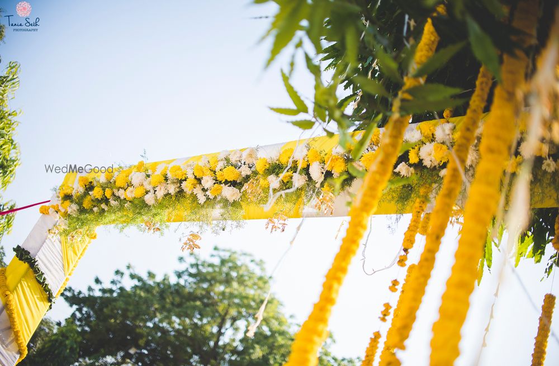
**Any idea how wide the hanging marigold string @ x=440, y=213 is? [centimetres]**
6

